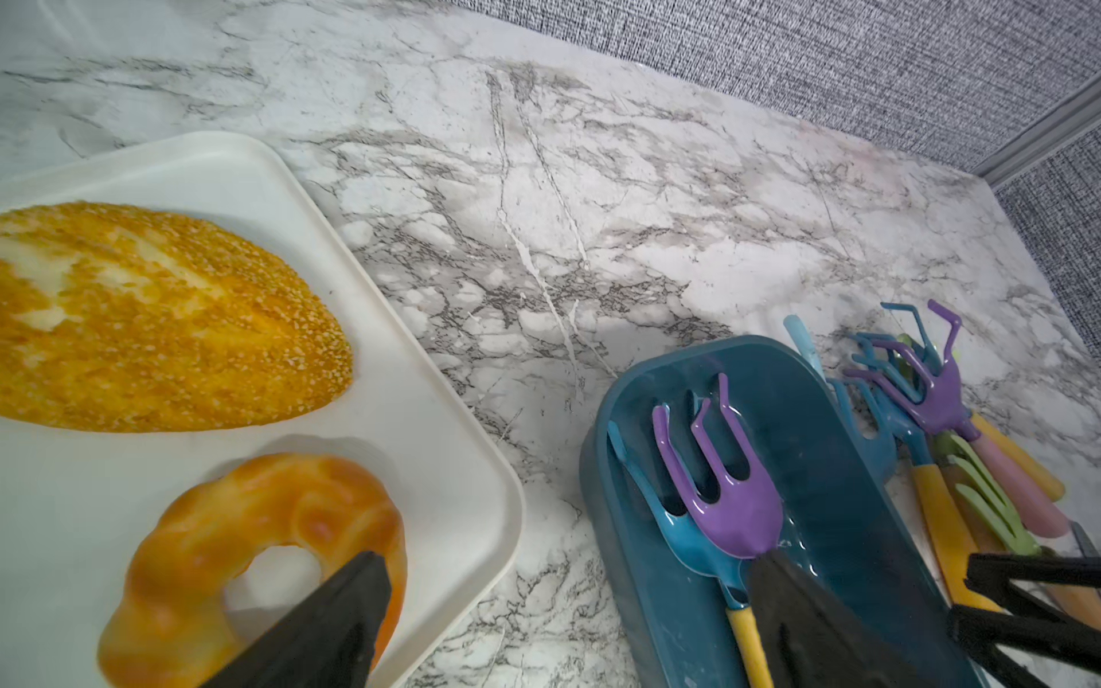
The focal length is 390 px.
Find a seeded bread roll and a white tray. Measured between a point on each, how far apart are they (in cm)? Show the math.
Seeded bread roll: pixel (162, 328), depth: about 15.3 cm
White tray: pixel (124, 474), depth: about 17.3 cm
Difference across the image: about 7.1 cm
Depth difference = 17.3 - 15.3 = 2.0 cm
Straight-line distance = sqrt(difference across the image^2 + depth difference^2) = sqrt(7.1^2 + 2.0^2) = 7.4 cm
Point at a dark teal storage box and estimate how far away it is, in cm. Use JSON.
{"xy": [866, 560], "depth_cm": 22.1}
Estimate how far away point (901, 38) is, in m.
0.445
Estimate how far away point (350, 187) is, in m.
0.265
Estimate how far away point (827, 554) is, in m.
0.243
